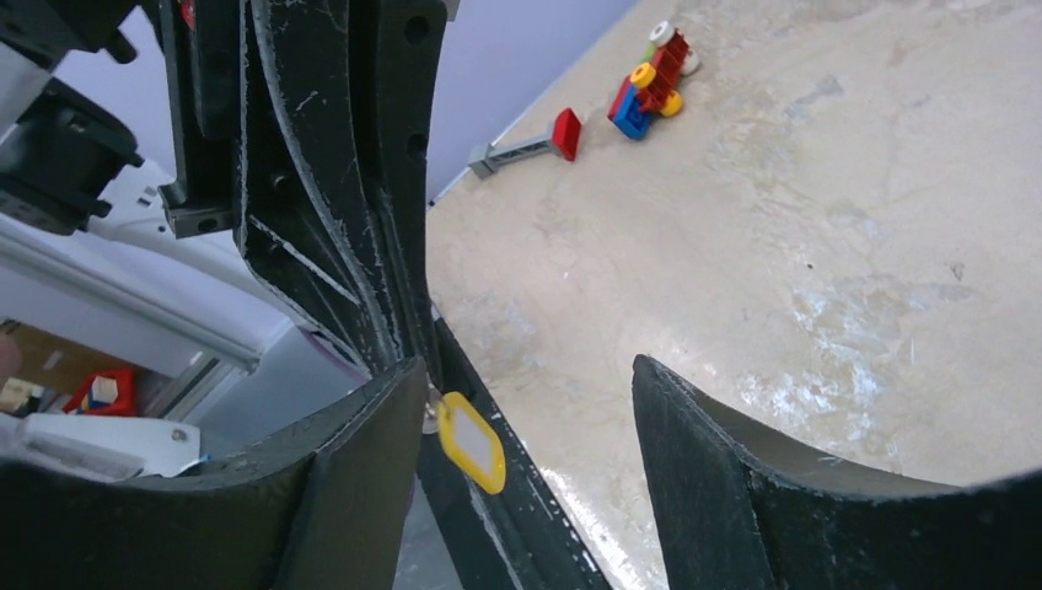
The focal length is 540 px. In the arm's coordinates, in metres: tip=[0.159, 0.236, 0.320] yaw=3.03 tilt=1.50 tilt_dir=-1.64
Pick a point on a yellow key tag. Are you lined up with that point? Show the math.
Yellow key tag: pixel (472, 445)
Where the gripper would land if it went straight down: (768, 587)
Error right in the picture ~ -0.029 m
Error up in the picture ~ -0.002 m
Picture right, in the arm's axes = (cos(yaw), sin(yaw)) = (cos(3.03), sin(3.03)) = (-0.994, 0.111)
Picture up, in the arm's axes = (-sin(yaw), cos(yaw)) = (-0.111, -0.994)
Move = error right * picture right + error up * picture up = -0.029 * (-0.994, 0.111) + (-0.002) * (-0.111, -0.994) = (0.029, -0.001) m
Target = tip + move = (0.159, 0.236) + (0.029, -0.001) = (0.188, 0.235) m
Distance to move = sqrt(0.029**2 + (-0.001)**2) = 0.029 m
Lined up (within 0.02 m)? 0.029 >= 0.02, so no
